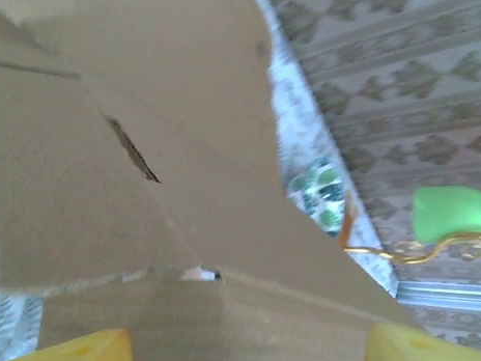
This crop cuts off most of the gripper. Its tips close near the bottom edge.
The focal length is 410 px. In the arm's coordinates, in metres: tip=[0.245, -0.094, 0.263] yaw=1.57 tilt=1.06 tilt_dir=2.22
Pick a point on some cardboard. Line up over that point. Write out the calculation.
Cardboard: at (166, 24)
Where the gripper would land: (149, 329)
Offset right in the picture ≈ 0.203 m
Offset up in the picture ≈ 0.253 m
Picture right, in the arm's axes = (cos(yaw), sin(yaw)) = (cos(1.57), sin(1.57)) = (0.001, 1.000)
Picture up, in the arm's axes = (-sin(yaw), cos(yaw)) = (-1.000, 0.001)
Move = offset right × picture right + offset up × picture up = 0.203 × (0.001, 1.000) + 0.253 × (-1.000, 0.001) = (-0.253, 0.203) m
Goal = tip + move = (0.245, -0.094) + (-0.253, 0.203) = (-0.008, 0.109) m
Length of the move = √((-0.253)² + 0.203²) = 0.324 m
Lined up to begin with (within 0.02 m)? 0.324 ≥ 0.02, so no
